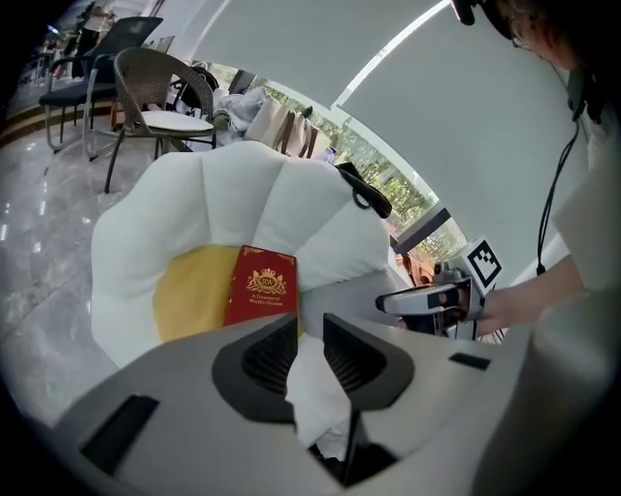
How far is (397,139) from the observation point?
55.7 cm

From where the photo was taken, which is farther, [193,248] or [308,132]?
[308,132]

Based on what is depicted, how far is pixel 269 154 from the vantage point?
399 millimetres

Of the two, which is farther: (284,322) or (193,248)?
(193,248)

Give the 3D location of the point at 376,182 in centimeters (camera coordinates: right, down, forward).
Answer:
(50.8, -47.6, 101.9)

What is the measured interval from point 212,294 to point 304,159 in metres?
0.476

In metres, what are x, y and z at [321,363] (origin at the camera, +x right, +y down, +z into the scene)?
(0.033, 0.360, 0.367)

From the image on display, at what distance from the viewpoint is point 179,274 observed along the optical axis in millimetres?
287

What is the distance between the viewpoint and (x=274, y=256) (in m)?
0.429

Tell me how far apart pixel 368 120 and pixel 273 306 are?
34.59 inches

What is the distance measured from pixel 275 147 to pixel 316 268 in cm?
56.0

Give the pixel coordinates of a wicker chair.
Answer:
[160,91]

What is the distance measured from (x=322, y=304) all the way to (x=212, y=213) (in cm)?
42.6

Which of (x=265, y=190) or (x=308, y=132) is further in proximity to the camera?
(x=308, y=132)

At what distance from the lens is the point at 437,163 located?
0.530 metres

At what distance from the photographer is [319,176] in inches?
16.62

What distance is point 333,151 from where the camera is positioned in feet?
2.178

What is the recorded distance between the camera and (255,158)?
0.379m
